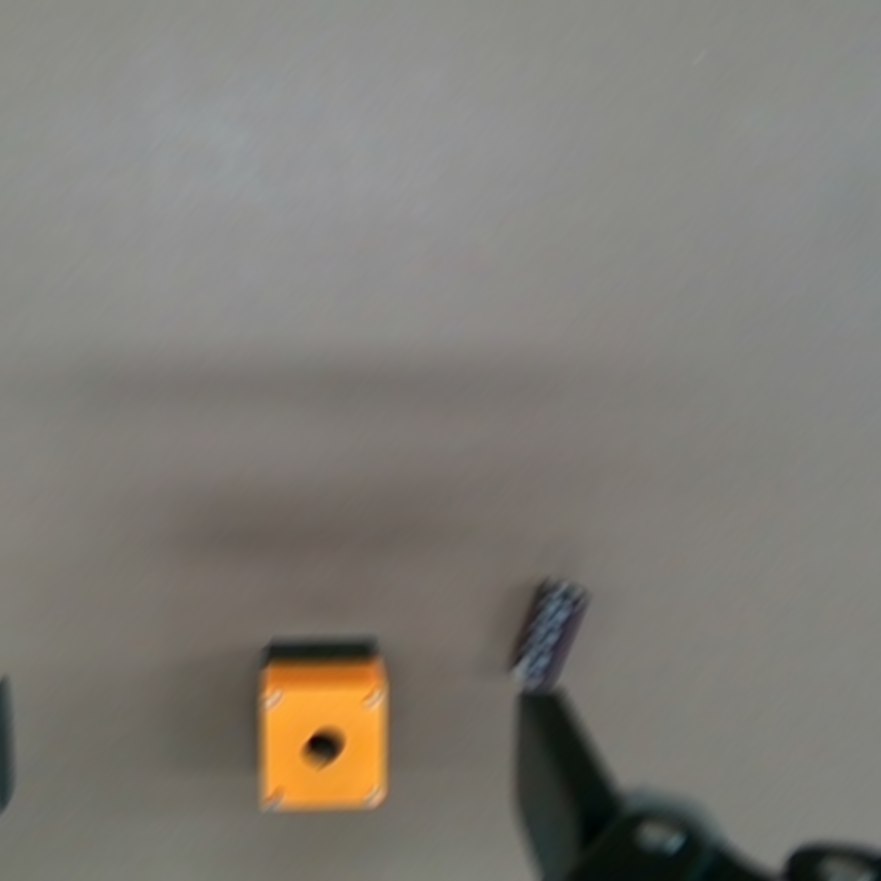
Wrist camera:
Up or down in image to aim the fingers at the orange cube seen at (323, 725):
Down.
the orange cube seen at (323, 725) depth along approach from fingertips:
33 cm.
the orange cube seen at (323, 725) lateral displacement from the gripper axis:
1 cm to the right.
